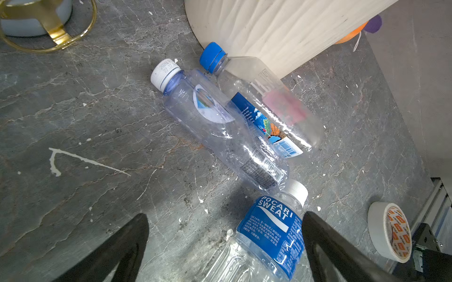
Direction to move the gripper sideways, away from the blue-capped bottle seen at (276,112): left.
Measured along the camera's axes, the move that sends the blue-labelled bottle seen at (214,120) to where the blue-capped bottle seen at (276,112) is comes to 0.071 metres right, 0.011 metres up and 0.026 metres forward.
